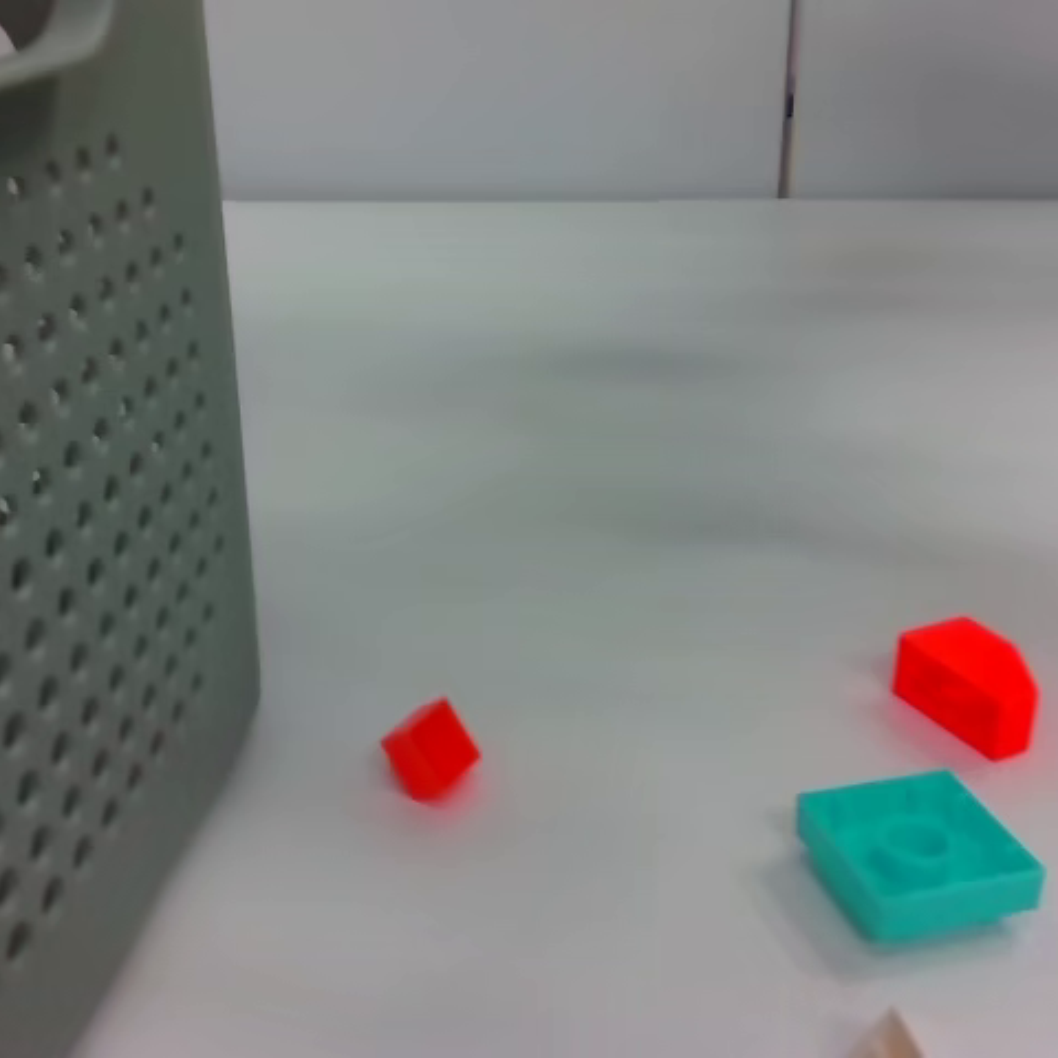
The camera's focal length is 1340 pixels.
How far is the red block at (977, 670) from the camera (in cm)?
30.3
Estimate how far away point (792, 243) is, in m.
0.67
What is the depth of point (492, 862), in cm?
27.0
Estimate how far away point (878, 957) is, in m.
0.24
